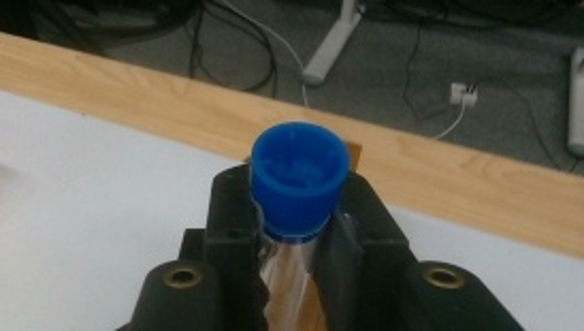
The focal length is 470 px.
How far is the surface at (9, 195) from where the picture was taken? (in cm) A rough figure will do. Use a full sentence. The z-distance from the camera to the surface at (9, 195) is 29 cm.
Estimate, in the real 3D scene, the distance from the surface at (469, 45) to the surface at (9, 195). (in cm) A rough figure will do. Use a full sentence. The direct distance between the surface at (469, 45) and the surface at (9, 195) works out to 163 cm.
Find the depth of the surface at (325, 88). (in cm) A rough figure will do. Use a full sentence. The estimated depth of the surface at (325, 88) from the camera is 145 cm.
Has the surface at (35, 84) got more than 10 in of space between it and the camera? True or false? True
